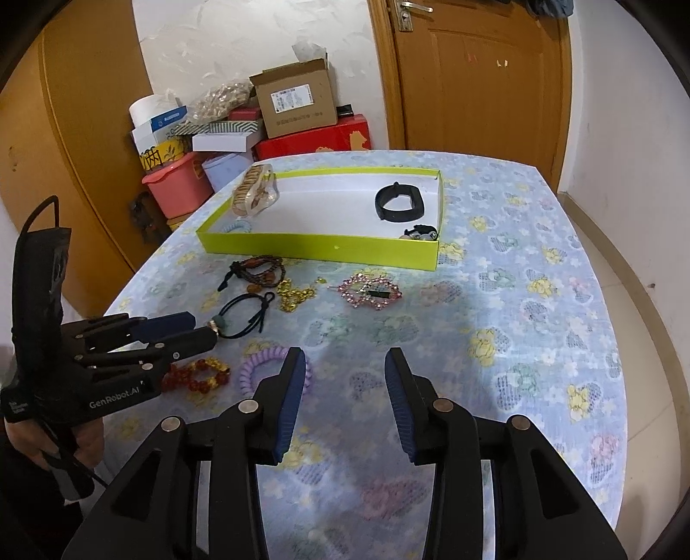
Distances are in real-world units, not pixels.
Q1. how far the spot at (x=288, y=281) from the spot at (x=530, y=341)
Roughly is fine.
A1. about 213 millimetres

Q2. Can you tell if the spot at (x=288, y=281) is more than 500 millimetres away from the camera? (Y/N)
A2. N

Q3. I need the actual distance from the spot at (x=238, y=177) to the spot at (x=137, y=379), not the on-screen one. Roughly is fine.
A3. about 496 millimetres

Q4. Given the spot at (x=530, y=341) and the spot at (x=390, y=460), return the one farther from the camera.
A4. the spot at (x=530, y=341)

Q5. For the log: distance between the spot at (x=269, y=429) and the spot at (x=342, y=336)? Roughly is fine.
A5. about 128 millimetres

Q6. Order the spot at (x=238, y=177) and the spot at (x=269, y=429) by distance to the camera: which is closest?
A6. the spot at (x=269, y=429)

